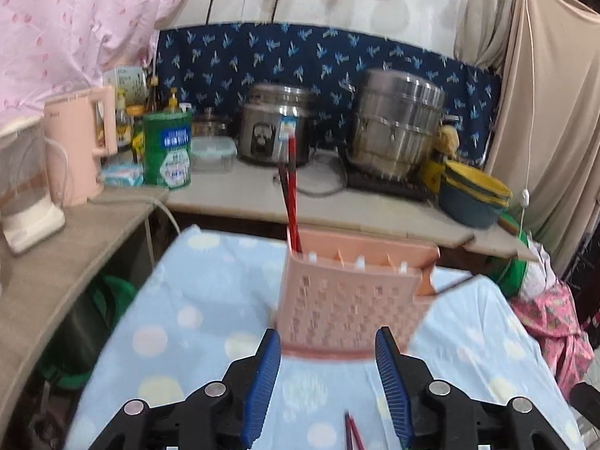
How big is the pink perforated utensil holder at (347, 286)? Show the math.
Real span: about 15.2 cm
Opposite edges: (349, 359), (363, 235)
Apparent span = sqrt((363 - 349)^2 + (359 - 235)^2) = 125 px
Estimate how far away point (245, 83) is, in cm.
91.8
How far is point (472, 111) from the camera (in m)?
0.918
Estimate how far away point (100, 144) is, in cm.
42.7
